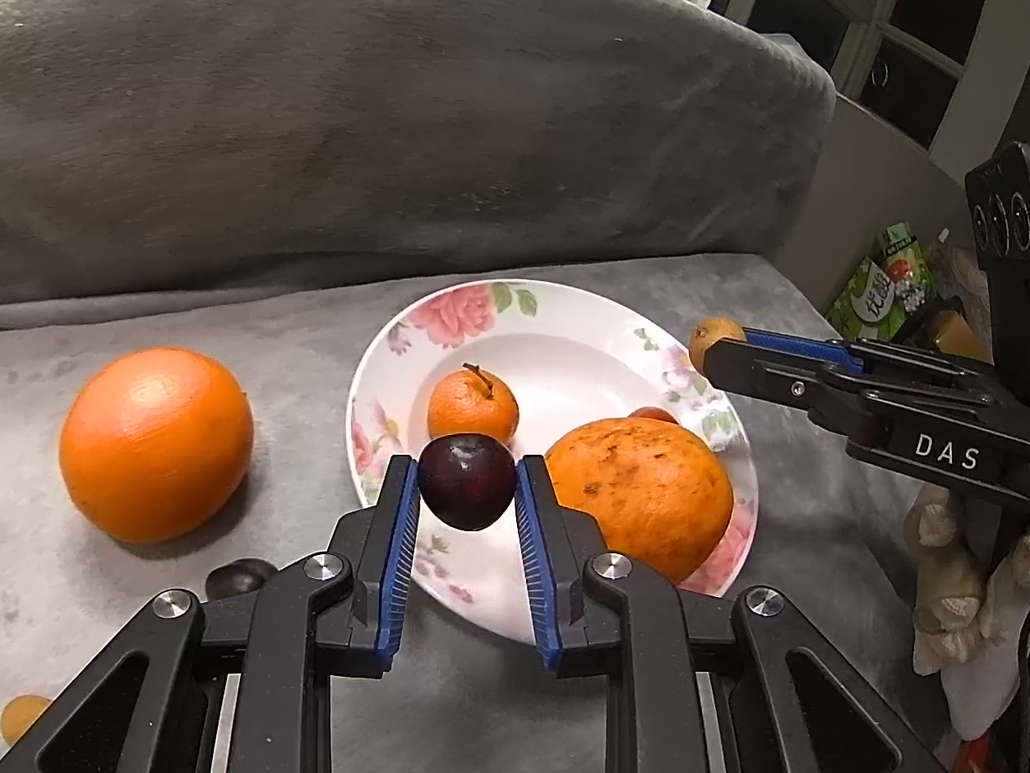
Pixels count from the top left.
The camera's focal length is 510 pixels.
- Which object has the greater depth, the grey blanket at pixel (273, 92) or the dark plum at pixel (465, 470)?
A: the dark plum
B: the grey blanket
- B
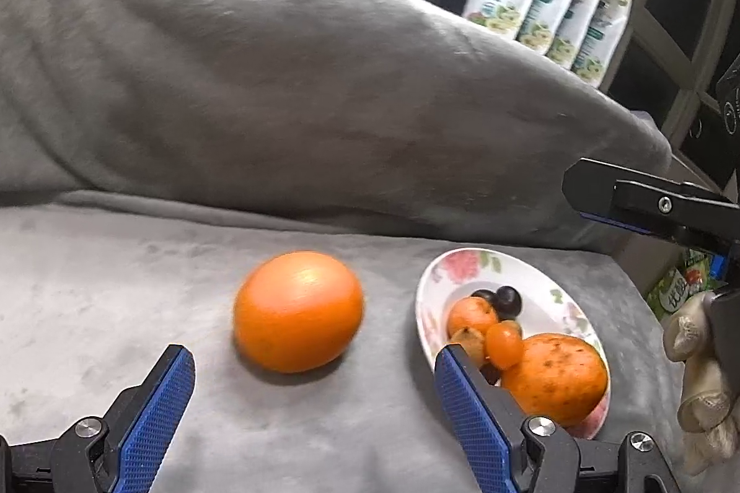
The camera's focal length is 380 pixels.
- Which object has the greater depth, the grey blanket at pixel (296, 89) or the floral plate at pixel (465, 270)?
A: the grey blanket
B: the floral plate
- B
